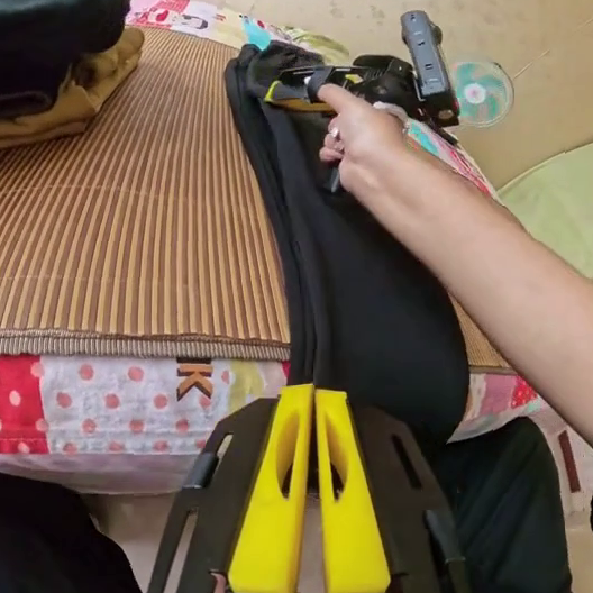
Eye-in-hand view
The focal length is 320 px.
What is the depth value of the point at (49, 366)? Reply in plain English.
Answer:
That's 15 centimeters.
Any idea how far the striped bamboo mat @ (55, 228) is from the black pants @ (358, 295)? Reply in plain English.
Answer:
That's roughly 25 centimeters.
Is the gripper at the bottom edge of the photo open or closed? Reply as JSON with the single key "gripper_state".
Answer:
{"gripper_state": "closed"}
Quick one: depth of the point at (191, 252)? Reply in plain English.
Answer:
Maybe 24 centimeters.
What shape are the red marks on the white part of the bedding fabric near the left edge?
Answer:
They are round dots.
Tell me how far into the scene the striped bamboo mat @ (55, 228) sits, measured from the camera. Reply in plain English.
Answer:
Depth: 20 centimeters.
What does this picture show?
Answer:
A hand holding a black and yellow gripper device reaches over a long black garment on a bed with a striped brown mat, while another gripper with yellow jaws points in from the bottom edge.
